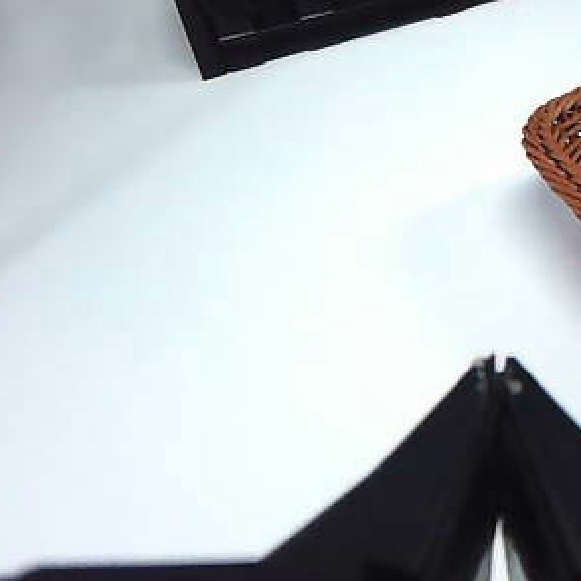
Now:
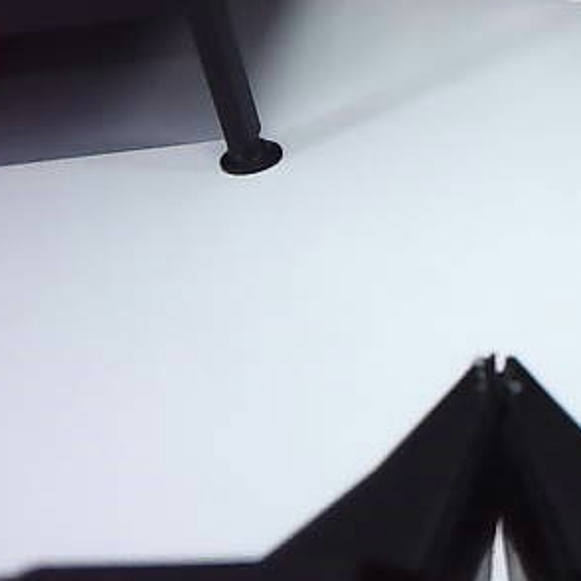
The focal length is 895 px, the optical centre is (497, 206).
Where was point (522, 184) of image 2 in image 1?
[157, 323]
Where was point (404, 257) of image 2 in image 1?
[49, 430]
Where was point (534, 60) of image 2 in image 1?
[167, 165]
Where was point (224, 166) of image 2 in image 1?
out of view
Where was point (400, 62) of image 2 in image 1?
[33, 182]
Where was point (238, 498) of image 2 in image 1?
out of view
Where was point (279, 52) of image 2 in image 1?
out of view
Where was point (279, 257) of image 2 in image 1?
out of view
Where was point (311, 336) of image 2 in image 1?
out of view
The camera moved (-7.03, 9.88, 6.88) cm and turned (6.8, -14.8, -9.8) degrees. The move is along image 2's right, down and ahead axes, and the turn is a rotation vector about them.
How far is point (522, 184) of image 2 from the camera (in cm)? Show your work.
Match in image 1: (157, 323)
Lens distortion: small
With the camera's turn undone = (157, 323) rotated by (-6.8, 14.8, 9.8) degrees = (376, 384)
Disparity in y = 384 − 184 = 200 px
Pixels from centre = 384 − 206 = 178 px
Depth = (focal length × move down − pixels from centre × move ahead) / disparity = (895 × 9.88 − 178 × 6.88) / 200 = (8842.6 − 1224.64) / 200 = 7617.96 / 200 = 38.1 cm
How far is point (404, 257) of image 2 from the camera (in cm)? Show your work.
Match in image 1: (49, 430)
Lens distortion: small
With the camera's turn undone = (49, 430) rotated by (-6.8, 14.8, 9.8) degrees = (263, 463)
Disparity in y = 463 − 257 = 206 px
Pixels from centre = 463 − 206 = 257 px
Depth = (focal length × move down − pixels from centre × move ahead) / disparity = (895 × 9.88 − 257 × 6.88) / 206 = (8842.6 − 1768.16) / 206 = 7074.44 / 206 = 34.3 cm
